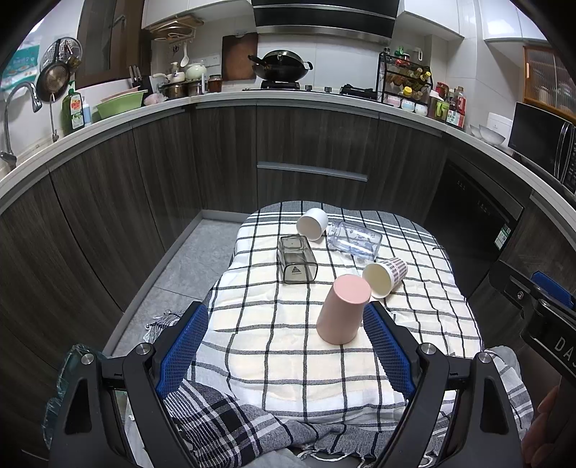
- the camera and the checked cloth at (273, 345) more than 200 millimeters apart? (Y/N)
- Y.
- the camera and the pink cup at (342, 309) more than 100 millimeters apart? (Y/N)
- Y.
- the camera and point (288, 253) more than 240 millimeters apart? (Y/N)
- Y.
